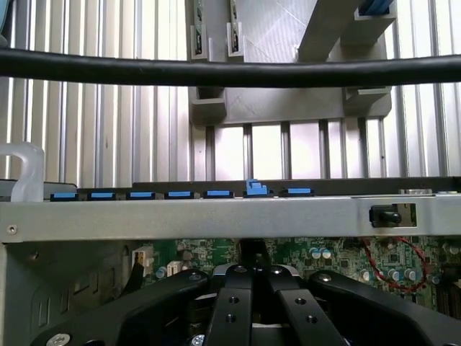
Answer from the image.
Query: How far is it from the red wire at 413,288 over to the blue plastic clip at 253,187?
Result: ~0.209 m
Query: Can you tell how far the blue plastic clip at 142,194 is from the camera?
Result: ~0.143 m
